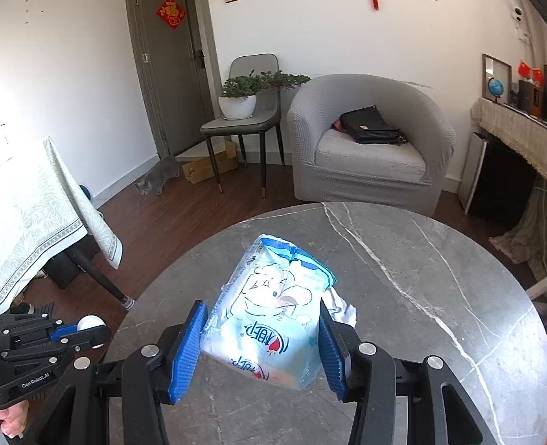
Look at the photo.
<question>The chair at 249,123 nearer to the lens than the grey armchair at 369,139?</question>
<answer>No</answer>
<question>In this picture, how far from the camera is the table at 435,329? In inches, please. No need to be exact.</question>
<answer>Around 7in</answer>
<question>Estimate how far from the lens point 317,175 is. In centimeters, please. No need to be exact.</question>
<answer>Around 101cm</answer>
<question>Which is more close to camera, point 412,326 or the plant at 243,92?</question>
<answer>Point 412,326</answer>
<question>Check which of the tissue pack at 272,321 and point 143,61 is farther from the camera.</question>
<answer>Point 143,61</answer>
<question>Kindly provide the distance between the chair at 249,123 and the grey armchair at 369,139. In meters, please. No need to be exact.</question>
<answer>Around 0.61m</answer>
